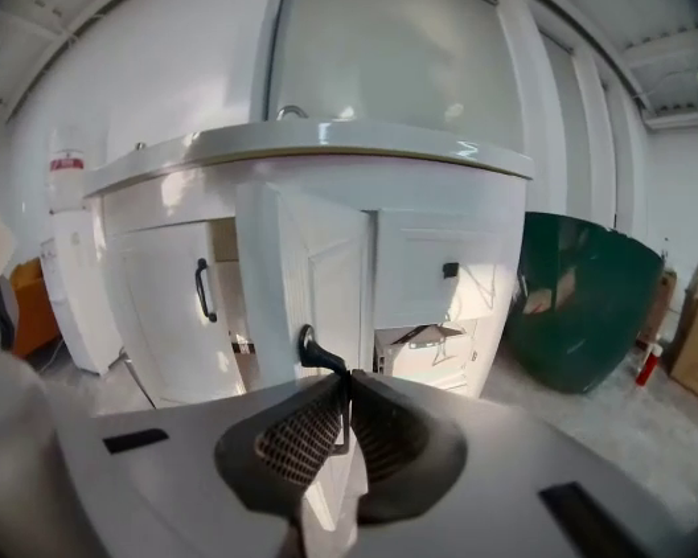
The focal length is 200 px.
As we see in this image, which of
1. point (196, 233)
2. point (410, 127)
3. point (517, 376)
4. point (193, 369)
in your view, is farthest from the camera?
point (517, 376)

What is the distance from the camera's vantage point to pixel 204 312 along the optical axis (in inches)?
13.14

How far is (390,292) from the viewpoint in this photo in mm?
352

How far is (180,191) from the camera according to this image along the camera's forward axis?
0.272m

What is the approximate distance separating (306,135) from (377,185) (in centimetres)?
13.5

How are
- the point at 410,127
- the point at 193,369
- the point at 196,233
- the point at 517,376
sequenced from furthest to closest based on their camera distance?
1. the point at 517,376
2. the point at 193,369
3. the point at 196,233
4. the point at 410,127

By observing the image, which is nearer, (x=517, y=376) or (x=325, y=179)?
(x=325, y=179)

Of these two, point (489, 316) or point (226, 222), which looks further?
point (489, 316)

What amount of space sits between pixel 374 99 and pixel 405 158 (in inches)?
31.02

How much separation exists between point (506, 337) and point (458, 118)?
1186mm

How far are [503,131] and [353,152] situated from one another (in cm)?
122.6

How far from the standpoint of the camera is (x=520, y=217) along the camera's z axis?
0.334 meters

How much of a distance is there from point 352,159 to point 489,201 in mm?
271

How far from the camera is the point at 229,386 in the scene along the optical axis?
39.4 cm

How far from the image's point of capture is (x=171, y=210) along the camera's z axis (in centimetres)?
28.0

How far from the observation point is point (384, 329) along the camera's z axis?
0.409 meters

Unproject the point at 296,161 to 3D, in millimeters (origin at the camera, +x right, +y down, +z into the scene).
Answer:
(-83, -184, 282)

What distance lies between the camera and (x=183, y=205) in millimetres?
281

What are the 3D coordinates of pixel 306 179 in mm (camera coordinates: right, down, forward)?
(-68, -158, 291)

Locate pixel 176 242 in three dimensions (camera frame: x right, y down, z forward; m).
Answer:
(-0.318, -0.064, 0.298)

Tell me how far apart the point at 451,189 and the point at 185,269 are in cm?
50.7

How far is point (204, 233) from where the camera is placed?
301 millimetres

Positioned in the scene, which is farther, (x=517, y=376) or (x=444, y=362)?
(x=517, y=376)
